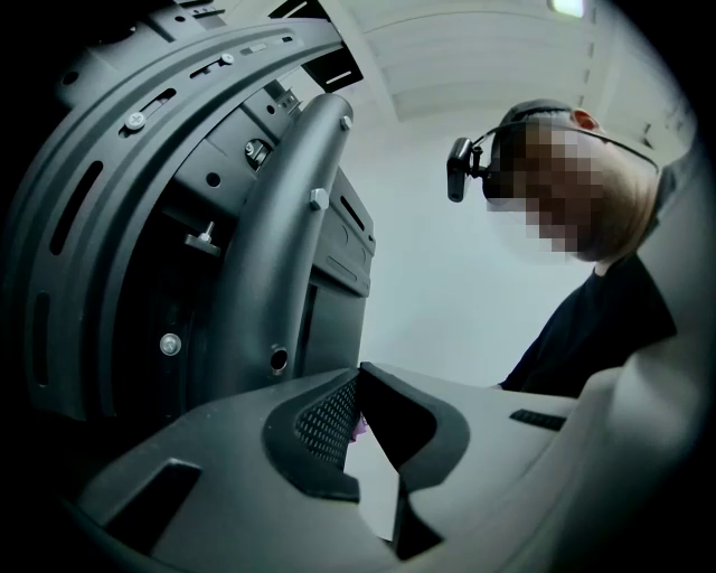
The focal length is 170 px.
(1) Give me the range from the camera to the surface at (478,264).
A) 35.8 inches
B) 22.7 inches
Solution: B) 22.7 inches
(2) distance camera the surface at (245,144)
A) 3.5 inches
B) 2.4 inches
Solution: A) 3.5 inches
(3) How long would a straight line from the grey mounting bracket at pixel (286,235) to the surface at (311,200) be?
A) 0.6 inches
B) 0.3 inches
C) 1.1 inches
D) 2.3 inches
Solution: C) 1.1 inches
(4) What's the depth of the grey mounting bracket at pixel (286,235) in this frame?
A) 3.8 inches
B) 9.3 inches
C) 5.9 inches
Solution: A) 3.8 inches
